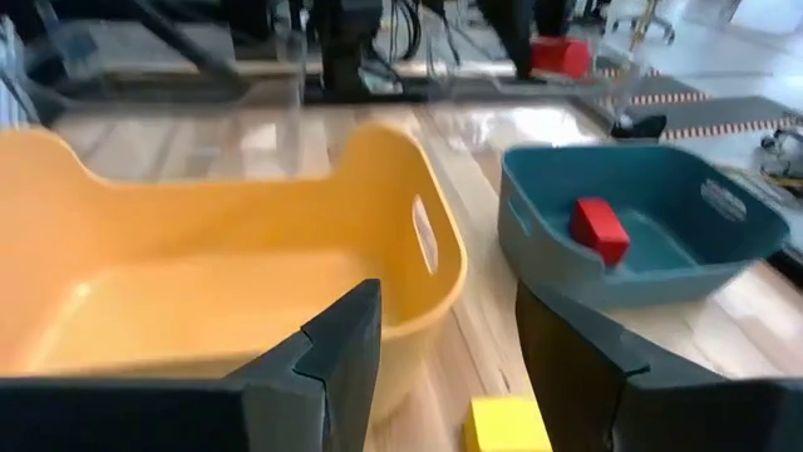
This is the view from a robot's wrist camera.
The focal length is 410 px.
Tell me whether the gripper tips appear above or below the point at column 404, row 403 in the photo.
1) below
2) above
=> 2
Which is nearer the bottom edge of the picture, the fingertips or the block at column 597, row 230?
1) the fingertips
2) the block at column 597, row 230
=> 1
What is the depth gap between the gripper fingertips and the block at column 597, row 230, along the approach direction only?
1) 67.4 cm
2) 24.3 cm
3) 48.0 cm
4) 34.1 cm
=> 2
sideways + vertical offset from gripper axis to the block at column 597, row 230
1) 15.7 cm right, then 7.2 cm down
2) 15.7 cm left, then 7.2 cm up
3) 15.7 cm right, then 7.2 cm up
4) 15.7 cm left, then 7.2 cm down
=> 1
